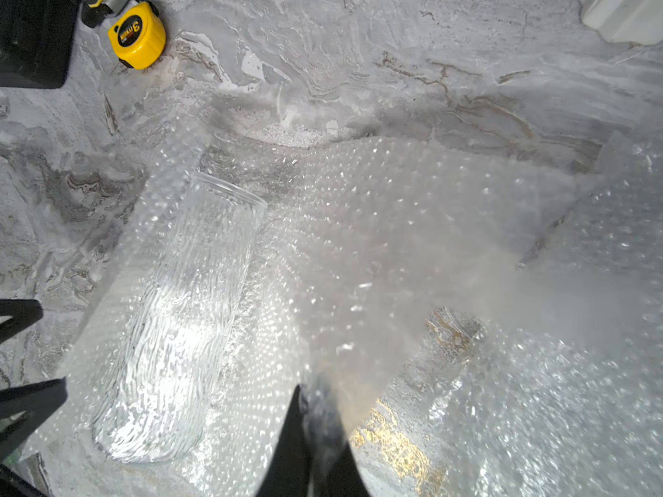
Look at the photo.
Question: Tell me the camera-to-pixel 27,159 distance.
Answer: roughly 13.5 inches

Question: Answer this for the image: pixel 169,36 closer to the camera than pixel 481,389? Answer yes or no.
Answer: no

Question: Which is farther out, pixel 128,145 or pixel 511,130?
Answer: pixel 128,145

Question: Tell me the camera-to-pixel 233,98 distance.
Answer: roughly 11.1 inches

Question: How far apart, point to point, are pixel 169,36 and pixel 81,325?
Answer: roughly 12.7 inches

